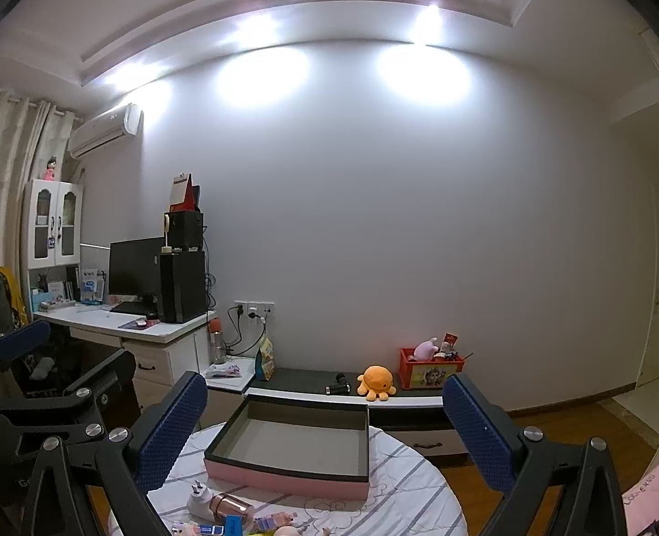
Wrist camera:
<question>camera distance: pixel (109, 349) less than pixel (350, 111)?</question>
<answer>no</answer>
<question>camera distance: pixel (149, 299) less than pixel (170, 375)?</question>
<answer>no</answer>
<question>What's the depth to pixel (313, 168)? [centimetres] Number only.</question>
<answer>150</answer>
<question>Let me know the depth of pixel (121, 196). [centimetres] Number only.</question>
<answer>162</answer>
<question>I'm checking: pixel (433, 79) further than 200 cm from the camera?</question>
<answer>no</answer>
